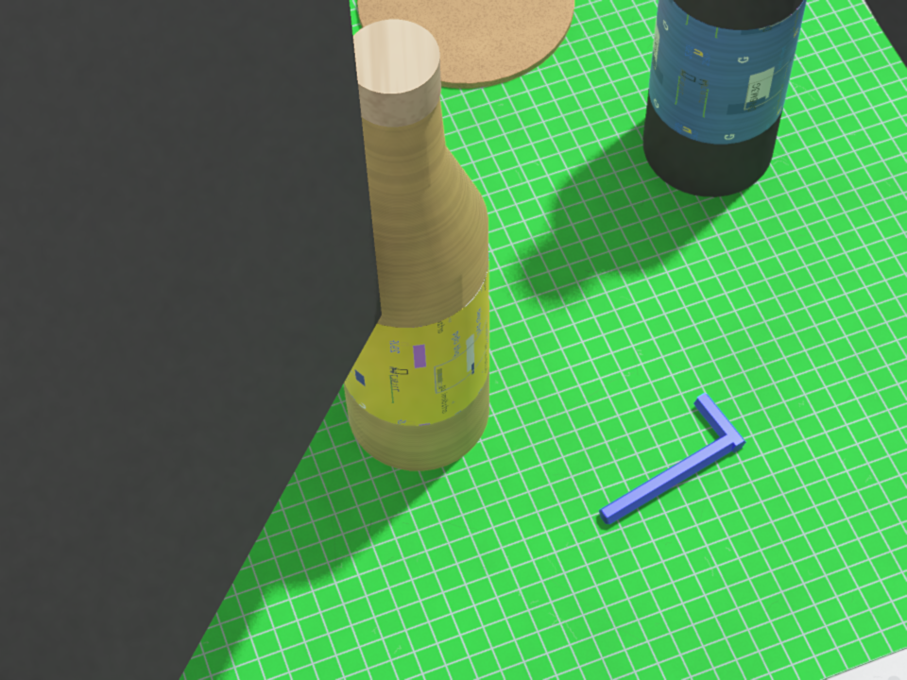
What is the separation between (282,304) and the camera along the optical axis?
55.1 centimetres

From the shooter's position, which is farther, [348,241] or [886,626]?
[886,626]

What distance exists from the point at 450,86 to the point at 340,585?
0.839ft

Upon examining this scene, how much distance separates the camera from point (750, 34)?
0.732 m

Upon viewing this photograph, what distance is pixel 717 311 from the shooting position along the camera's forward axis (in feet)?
2.618

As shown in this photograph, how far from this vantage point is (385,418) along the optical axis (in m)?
0.726

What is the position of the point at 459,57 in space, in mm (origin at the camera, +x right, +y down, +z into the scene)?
(3, -134, 868)

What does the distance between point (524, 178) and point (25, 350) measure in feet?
1.505

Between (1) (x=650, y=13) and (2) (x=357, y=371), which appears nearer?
(2) (x=357, y=371)

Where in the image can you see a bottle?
(419, 264)

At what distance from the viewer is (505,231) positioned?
82.1cm

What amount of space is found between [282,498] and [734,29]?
264mm

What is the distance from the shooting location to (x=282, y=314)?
554mm

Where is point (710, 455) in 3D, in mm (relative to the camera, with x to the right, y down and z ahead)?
(106, 48, 755)

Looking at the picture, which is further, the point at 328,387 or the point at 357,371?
the point at 357,371

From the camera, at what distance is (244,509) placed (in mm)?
587

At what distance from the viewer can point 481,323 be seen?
27.24 inches

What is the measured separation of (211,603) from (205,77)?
8.35 inches
